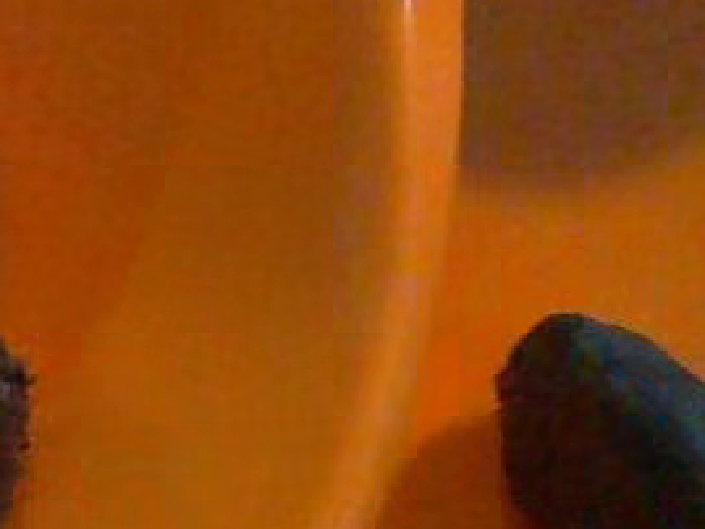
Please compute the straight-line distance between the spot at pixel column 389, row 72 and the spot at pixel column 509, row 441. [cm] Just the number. 4.7
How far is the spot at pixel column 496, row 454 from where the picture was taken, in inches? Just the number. 4.2
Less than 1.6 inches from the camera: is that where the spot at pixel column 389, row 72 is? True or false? false
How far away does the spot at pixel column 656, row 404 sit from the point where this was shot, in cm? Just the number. 8.4
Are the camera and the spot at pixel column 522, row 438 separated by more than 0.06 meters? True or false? true
